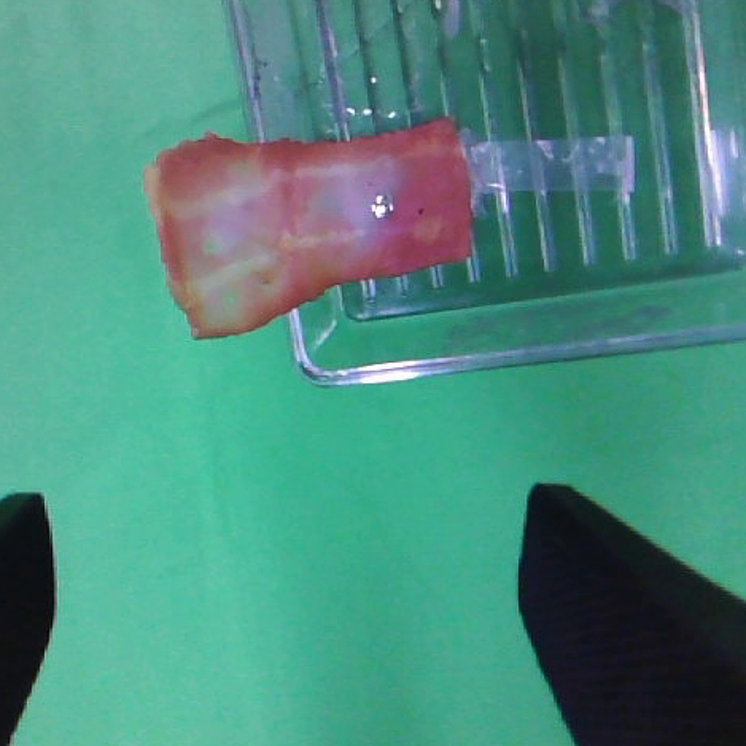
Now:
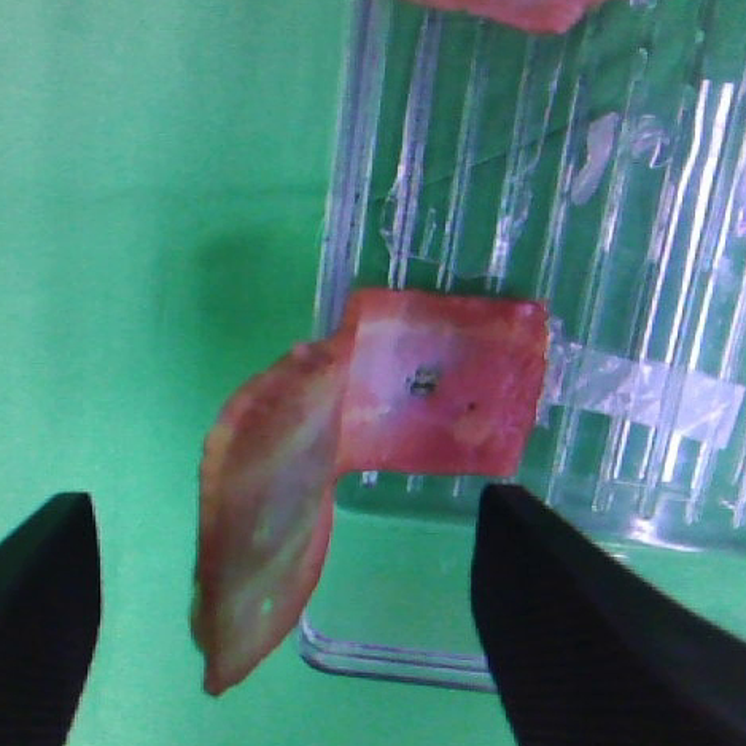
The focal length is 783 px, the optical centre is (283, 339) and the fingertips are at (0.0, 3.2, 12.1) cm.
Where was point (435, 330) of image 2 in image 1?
[378, 163]
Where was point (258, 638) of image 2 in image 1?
[230, 317]
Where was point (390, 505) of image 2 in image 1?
[389, 306]
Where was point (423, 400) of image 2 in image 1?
[386, 217]
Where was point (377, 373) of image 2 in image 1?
[346, 206]
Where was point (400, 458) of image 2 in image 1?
[381, 265]
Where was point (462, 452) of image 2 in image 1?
[425, 247]
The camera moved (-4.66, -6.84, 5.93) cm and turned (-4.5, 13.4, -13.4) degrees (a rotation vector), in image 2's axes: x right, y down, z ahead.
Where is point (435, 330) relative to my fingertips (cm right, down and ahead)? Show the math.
In image 1: (378, 163)
Lens distortion: small
Corrected for the turn = (378, 163) rotated by (4.5, -13.4, 13.4) degrees = (242, 105)
Shift in y = 105 - 330 = -225 px
Pixels from centre = 105 - 339 = -234 px
Depth = (focal length * move down - pixels from centre * move ahead) / shift = (783 * (-6.84) - (-234) * 5.93) / (-225) = (-5355.72 - (-1387.62)) / (-225) = -3968.1 / (-225) = 17.6 cm
Right of the camera = (x - centre x) * depth / focal length = (435 - 283) * 17.6 / 783 = 3.4 cm
Down from the camera = (y - centre y) * depth / focal length = (330 - 339) * 17.6 / 783 = -0.2 cm
From the fingertips = (right, down, depth) - fingertips = (3.4, -0.2, 17.6) - (0.0, 3.2, 12.1) = (3.4, -3.4, 5.5) cm
Between the fingers? no
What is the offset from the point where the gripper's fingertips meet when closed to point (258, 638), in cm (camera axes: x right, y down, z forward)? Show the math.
In image 1: (230, 317)
Lens distortion: small
Corrected for the turn = (230, 317) rotated by (4.5, -13.4, 13.4) degrees = (55, 219)
Shift in y = 219 - 638 = -419 px
Pixels from centre = 219 - 339 = -120 px
Depth = (focal length * move down - pixels from centre * move ahead) / shift = (783 * (-6.84) - (-120) * 5.93) / (-419) = (-5355.72 - (-711.6)) / (-419) = -4644.12 / (-419) = 11.1 cm
Right of the camera = (x - centre x) * depth / focal length = (258 - 283) * 11.1 / 783 = -0.4 cm
Down from the camera = (y - centre y) * depth / focal length = (638 - 339) * 11.1 / 783 = 4.2 cm
From the fingertips = (right, down, depth) - fingertips = (-0.4, 4.2, 11.1) - (0.0, 3.2, 12.1) = (-0.4, 1.0, -1.0) cm
Between the fingers? yes
